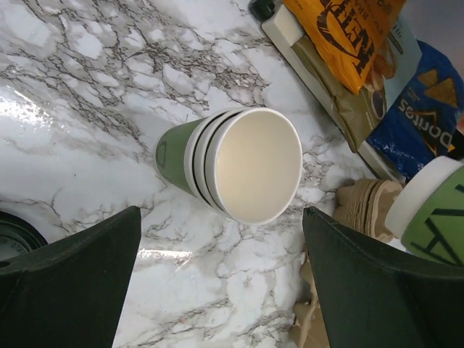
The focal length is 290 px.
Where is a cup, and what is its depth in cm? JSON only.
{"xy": [254, 163], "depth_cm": 23.3}
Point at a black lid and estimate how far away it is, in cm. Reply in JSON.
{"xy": [258, 12], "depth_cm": 35.1}
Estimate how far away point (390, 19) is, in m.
0.431
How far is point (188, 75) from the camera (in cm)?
31.9
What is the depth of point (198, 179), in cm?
20.9
